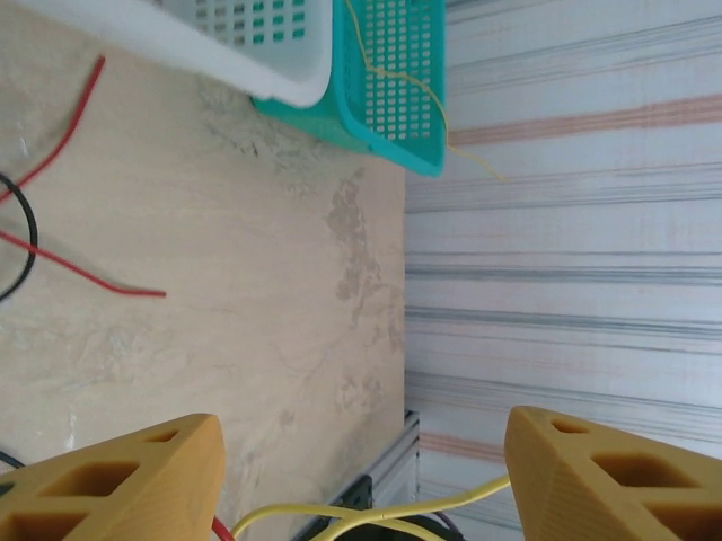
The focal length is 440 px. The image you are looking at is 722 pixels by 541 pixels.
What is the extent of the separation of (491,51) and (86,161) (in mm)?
656

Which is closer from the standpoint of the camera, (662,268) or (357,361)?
(357,361)

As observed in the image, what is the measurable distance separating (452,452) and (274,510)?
17.25 inches

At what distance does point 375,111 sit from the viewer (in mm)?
537

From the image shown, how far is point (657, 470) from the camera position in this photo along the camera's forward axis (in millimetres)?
69

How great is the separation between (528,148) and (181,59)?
0.616 m

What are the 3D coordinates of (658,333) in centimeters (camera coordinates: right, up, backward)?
(43.1, -9.3, -62.1)

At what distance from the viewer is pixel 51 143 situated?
233 mm

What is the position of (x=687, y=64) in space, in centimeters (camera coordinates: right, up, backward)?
(45.3, 27.7, -59.5)

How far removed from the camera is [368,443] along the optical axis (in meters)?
0.600

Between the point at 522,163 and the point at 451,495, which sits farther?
the point at 451,495

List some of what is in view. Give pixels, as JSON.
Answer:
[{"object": "yellow cable", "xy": [372, 520]}]

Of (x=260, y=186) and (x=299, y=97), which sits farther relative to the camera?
(x=260, y=186)

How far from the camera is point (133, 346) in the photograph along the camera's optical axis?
28.0 centimetres

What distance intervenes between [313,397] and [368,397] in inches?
5.55

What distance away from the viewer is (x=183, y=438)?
78mm

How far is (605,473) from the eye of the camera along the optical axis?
0.064 metres

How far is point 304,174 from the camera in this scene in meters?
0.450
